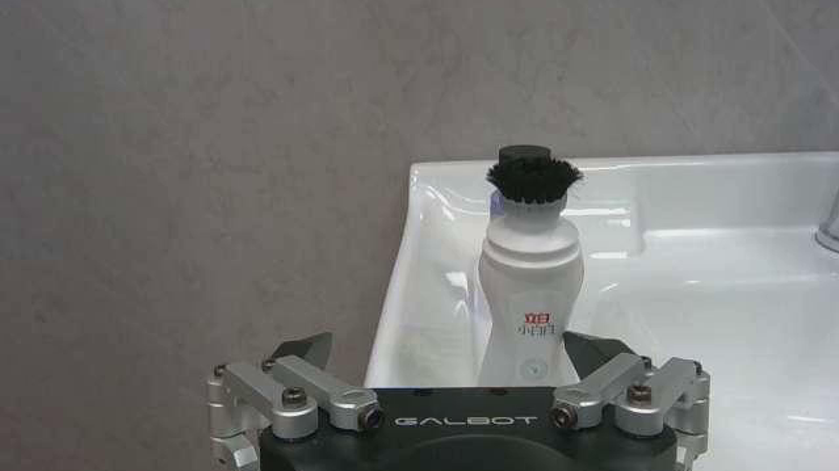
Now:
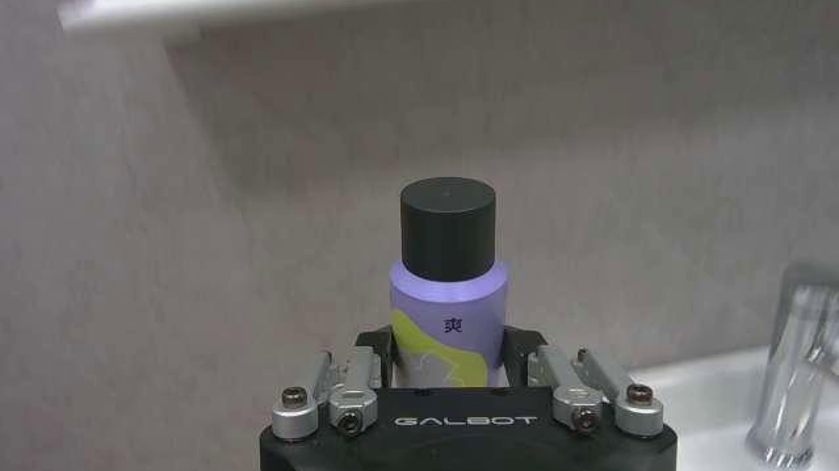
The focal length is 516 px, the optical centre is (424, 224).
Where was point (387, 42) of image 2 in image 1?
out of view
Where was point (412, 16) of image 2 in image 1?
out of view
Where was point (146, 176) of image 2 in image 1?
out of view
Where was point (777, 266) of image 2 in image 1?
out of view
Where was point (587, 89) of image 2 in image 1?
out of view
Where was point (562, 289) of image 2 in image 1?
[645, 49]
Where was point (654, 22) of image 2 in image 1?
out of view
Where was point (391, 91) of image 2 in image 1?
out of view
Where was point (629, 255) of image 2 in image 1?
[722, 20]
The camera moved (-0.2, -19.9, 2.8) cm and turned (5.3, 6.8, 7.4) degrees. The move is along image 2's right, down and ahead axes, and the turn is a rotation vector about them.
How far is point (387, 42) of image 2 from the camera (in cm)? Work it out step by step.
Match in image 1: out of view, so can't triangulate
Depth ≈ 39.5 cm
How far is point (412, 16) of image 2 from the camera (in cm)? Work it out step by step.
Match in image 1: out of view, so can't triangulate
Depth ≈ 39.0 cm
